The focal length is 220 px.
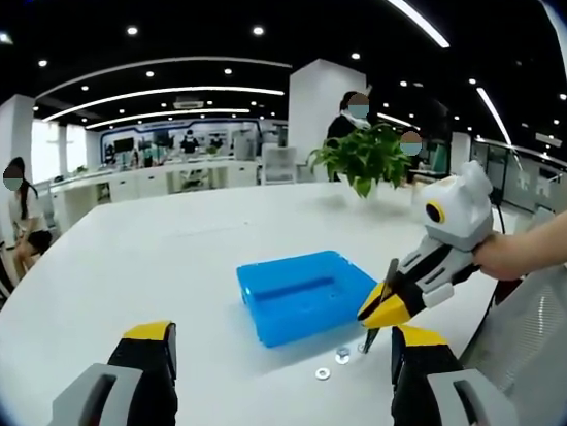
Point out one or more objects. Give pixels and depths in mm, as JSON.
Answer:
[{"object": "leafy green potted plant", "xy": [366, 159], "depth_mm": 661}]

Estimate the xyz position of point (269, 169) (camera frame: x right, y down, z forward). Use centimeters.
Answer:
(-19.3, -60.1, 297.6)

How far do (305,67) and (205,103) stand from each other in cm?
261.4

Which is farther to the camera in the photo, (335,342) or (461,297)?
(461,297)

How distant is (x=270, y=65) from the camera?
135.97 inches

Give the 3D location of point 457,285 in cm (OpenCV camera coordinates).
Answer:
(34.7, 14.0, 31.3)

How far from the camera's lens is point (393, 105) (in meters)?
3.95

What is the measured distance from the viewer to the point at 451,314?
9.59 inches

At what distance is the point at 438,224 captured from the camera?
0.18 m

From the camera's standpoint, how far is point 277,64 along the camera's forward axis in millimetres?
3343

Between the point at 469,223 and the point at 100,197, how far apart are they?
13.438 feet

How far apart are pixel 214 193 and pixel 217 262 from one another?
0.67 metres

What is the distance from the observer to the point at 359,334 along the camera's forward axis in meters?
0.24

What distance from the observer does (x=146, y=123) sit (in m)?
4.29

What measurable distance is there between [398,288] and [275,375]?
16.3cm

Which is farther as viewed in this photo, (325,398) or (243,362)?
(243,362)

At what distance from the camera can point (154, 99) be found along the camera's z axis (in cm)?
408.2

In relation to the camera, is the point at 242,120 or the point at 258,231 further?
the point at 242,120
